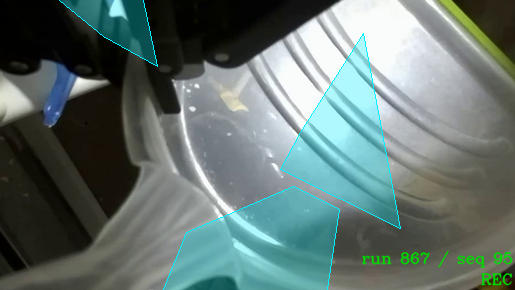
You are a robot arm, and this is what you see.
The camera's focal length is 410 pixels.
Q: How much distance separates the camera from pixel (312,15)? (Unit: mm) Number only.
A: 102
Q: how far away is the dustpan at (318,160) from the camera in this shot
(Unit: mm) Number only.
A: 203
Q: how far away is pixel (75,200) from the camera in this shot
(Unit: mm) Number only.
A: 1046
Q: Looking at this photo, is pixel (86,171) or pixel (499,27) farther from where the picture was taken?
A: pixel (499,27)
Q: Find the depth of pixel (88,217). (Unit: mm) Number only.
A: 1066
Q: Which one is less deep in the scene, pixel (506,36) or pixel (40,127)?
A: pixel (40,127)
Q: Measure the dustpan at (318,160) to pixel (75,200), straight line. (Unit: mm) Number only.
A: 995
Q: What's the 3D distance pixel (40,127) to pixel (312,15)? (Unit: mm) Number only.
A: 1028
